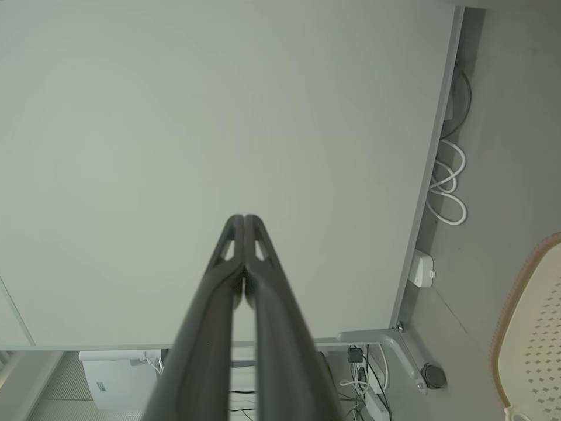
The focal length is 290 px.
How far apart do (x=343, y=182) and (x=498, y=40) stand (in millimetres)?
402

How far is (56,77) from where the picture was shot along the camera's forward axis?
1.708ft

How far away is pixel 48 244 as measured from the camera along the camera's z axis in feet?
2.22

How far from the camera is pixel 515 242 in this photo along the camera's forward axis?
581 millimetres

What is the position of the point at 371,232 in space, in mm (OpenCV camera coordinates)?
(235, 57, 779)

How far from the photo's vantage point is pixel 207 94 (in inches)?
22.79

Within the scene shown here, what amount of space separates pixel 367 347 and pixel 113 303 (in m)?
1.07

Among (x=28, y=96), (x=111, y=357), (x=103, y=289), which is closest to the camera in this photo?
(x=28, y=96)

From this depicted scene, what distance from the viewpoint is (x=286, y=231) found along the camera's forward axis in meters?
0.75

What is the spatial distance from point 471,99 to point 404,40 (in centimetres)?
21.4

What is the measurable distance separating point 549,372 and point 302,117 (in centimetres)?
58.9

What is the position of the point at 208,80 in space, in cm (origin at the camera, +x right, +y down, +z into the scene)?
(-14.8, -26.5, 56.8)

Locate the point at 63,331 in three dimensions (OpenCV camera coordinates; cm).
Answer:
(-68.3, 38.3, 81.5)

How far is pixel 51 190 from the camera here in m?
0.62

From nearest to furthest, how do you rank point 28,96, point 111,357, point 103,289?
1. point 28,96
2. point 103,289
3. point 111,357

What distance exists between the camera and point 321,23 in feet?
1.81

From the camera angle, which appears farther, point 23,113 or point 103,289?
point 103,289

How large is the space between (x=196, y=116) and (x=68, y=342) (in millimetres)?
846

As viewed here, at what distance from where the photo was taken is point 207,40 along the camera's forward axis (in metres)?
0.54

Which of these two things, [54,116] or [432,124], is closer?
[54,116]

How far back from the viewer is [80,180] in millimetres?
619

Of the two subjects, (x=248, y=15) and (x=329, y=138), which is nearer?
(x=248, y=15)

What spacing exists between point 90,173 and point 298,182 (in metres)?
0.49
